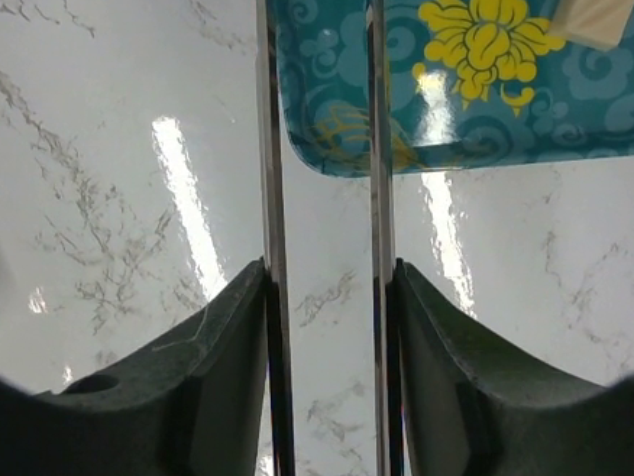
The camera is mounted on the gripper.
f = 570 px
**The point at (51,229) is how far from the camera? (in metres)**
Approximately 0.284 metres

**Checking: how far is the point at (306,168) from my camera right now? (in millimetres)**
Approximately 262 millimetres

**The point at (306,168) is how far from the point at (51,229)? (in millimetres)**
Approximately 131 millimetres

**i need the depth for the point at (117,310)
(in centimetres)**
Approximately 29.7 centimetres

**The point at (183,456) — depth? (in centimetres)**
Approximately 6.7 centimetres

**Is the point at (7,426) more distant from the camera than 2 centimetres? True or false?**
True

